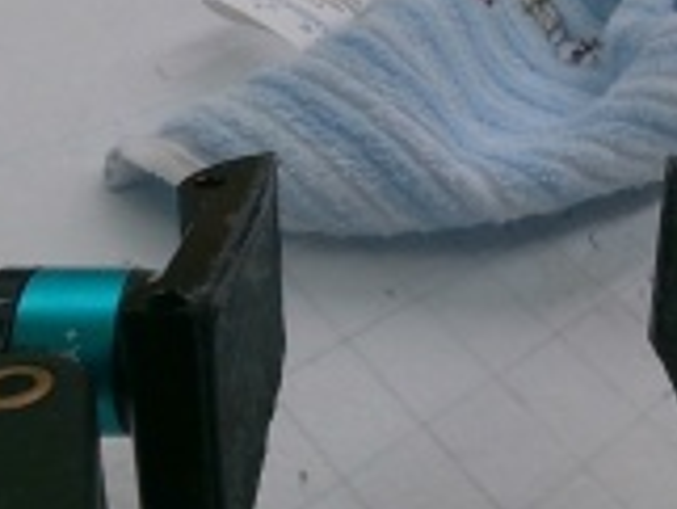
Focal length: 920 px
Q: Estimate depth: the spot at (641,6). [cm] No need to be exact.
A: about 24 centimetres
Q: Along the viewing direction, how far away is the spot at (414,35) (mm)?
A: about 221 millimetres
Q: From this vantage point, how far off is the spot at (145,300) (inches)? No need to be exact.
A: about 3 inches
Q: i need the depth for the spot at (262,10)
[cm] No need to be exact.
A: about 24 centimetres
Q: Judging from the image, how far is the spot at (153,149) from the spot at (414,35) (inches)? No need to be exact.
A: about 3 inches
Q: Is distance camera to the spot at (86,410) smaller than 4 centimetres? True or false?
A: false
